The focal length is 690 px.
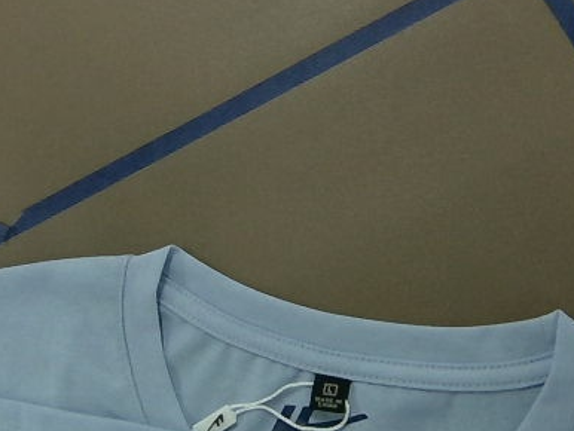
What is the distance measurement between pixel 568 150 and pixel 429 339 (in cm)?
9.6

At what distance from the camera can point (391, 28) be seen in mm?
308

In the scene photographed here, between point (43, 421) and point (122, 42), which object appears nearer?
point (43, 421)

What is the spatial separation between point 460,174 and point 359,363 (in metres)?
0.09

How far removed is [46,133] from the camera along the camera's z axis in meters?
0.33

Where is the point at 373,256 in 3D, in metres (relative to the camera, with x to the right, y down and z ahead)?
(0.036, 0.017, 0.290)

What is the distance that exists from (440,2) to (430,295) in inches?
5.09

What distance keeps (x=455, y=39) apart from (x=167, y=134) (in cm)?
13.5

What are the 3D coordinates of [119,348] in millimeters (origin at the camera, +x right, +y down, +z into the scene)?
(-74, 59, 300)

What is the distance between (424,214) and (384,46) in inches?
3.07

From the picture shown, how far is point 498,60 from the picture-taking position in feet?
0.97

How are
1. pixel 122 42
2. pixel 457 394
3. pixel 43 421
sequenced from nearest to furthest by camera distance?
pixel 457 394 → pixel 43 421 → pixel 122 42

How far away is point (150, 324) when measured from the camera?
0.30 meters

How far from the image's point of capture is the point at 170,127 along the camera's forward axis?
31.7 cm

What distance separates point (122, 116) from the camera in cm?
32.1

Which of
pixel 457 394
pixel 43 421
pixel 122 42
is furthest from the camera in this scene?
pixel 122 42

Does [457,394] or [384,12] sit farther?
[384,12]

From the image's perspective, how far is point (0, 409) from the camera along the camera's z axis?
303mm

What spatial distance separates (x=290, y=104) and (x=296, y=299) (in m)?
0.09

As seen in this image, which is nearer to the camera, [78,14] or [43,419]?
[43,419]

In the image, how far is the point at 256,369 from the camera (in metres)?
0.29

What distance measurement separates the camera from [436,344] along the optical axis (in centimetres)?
27.8

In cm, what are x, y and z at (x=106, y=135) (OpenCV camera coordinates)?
(-8.5, -3.7, 32.1)
